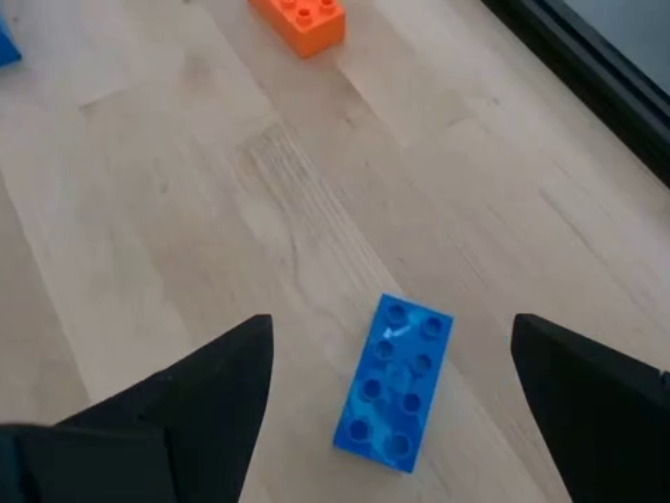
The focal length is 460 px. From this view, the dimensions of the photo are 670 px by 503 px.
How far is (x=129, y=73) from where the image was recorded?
26.2 centimetres

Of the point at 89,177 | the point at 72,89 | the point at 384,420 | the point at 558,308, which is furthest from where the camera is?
the point at 72,89

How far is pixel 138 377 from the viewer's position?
0.19 metres

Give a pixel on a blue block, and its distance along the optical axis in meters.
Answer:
[392, 378], 0.177 meters

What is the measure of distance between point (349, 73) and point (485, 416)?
0.20 m

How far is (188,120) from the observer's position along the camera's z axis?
0.819 feet

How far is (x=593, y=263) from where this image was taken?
21.9cm

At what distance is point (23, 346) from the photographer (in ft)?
0.65

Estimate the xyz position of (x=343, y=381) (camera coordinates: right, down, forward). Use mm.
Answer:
(4, 56, 195)

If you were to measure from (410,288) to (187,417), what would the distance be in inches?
6.28

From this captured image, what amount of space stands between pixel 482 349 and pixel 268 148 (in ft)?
0.48

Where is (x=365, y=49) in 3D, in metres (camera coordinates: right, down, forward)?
(0.019, -0.122, 0.274)

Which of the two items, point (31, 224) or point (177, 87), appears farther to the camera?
point (177, 87)

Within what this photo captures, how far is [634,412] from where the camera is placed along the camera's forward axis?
6.5 centimetres

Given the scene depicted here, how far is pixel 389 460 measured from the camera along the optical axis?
166 mm

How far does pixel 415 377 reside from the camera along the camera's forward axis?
0.18 metres

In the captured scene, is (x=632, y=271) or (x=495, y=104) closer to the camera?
(x=632, y=271)

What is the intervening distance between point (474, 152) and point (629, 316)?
0.11 m
